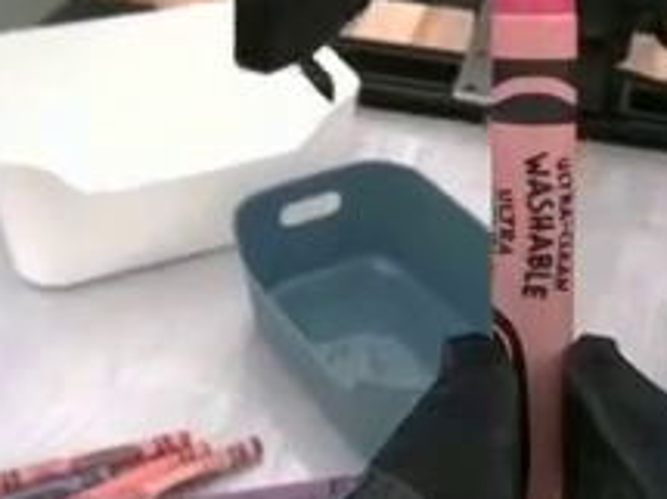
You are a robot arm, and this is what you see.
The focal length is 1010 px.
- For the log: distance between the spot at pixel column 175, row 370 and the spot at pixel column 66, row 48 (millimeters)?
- 213 millimeters.
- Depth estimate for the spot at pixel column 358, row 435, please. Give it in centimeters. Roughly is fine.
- 44 centimeters.
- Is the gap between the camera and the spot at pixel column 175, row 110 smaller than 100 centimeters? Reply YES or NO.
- YES.
